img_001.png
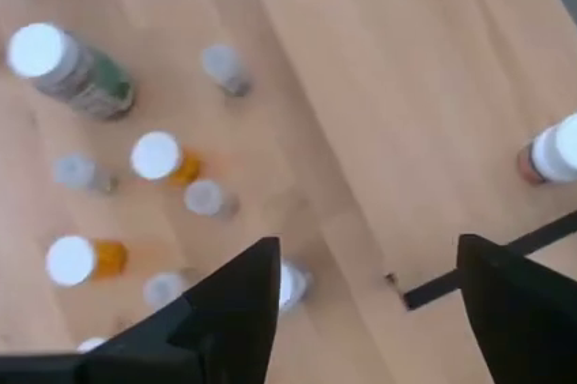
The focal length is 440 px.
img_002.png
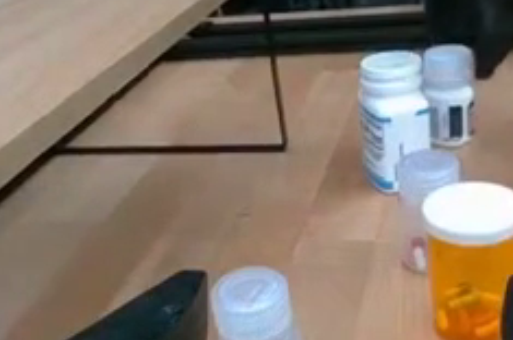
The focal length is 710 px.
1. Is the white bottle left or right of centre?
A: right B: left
A
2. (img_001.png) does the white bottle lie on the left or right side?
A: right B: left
B
